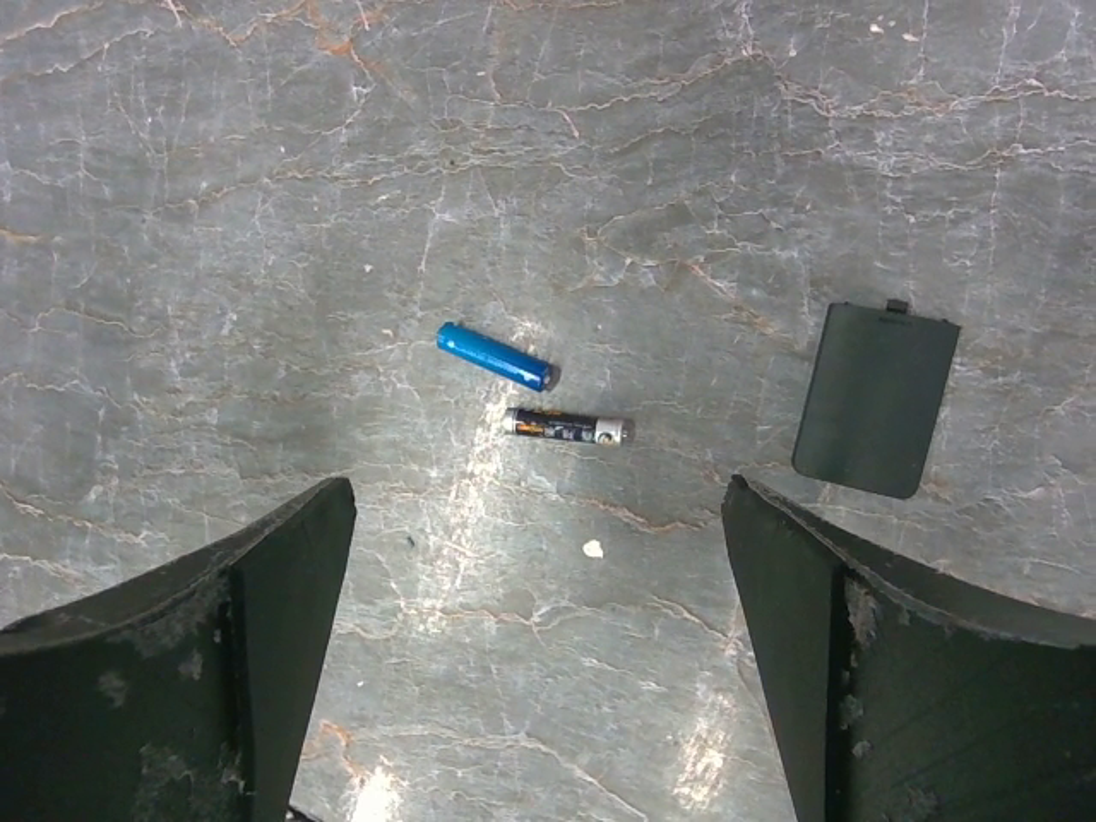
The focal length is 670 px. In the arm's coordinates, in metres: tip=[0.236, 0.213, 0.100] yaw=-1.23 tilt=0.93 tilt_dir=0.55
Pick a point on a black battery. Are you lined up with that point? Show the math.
Black battery: at (569, 427)
Spot straight below the gripper: (606, 467)
Gap right in the picture ~ -0.011 m
Gap up in the picture ~ 0.014 m
Picture right, in the arm's axes = (cos(yaw), sin(yaw)) = (cos(-1.23), sin(-1.23)) = (0.334, -0.942)
Picture up, in the arm's axes = (-sin(yaw), cos(yaw)) = (0.942, 0.334)
Move = gap right * picture right + gap up * picture up = -0.011 * (0.334, -0.942) + 0.014 * (0.942, 0.334) = (0.010, 0.015) m
Goal = tip + move = (0.236, 0.213) + (0.010, 0.015) = (0.246, 0.228) m
Length of the move = sqrt(0.010**2 + 0.015**2) = 0.018 m
Lined up (within 0.02 m)? 0.018 < 0.02, so yes
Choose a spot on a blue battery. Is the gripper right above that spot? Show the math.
Blue battery: at (494, 358)
Spot straight below the gripper: (606, 467)
Gap right in the picture ~ -0.037 m
Gap up in the picture ~ 0.039 m
Picture right, in the arm's axes = (cos(yaw), sin(yaw)) = (cos(-1.23), sin(-1.23)) = (0.334, -0.942)
Picture up, in the arm's axes = (-sin(yaw), cos(yaw)) = (0.942, 0.334)
Move = gap right * picture right + gap up * picture up = -0.037 * (0.334, -0.942) + 0.039 * (0.942, 0.334) = (0.024, 0.048) m
Goal = tip + move = (0.236, 0.213) + (0.024, 0.048) = (0.260, 0.261) m
Length of the move = sqrt(0.024**2 + 0.048**2) = 0.054 m
Lined up (within 0.02 m)? 0.054 >= 0.02, so no
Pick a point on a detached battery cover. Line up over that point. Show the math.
Detached battery cover: at (874, 399)
Spot straight below the gripper: (606, 467)
Gap right in the picture ~ 0.086 m
Gap up in the picture ~ 0.021 m
Picture right, in the arm's axes = (cos(yaw), sin(yaw)) = (cos(-1.23), sin(-1.23)) = (0.334, -0.942)
Picture up, in the arm's axes = (-sin(yaw), cos(yaw)) = (0.942, 0.334)
Move = gap right * picture right + gap up * picture up = 0.086 * (0.334, -0.942) + 0.021 * (0.942, 0.334) = (0.049, -0.074) m
Goal = tip + move = (0.236, 0.213) + (0.049, -0.074) = (0.285, 0.139) m
Length of the move = sqrt(0.049**2 + (-0.074)**2) = 0.089 m
Lined up before moving (within 0.02 m)? 0.089 >= 0.02, so no
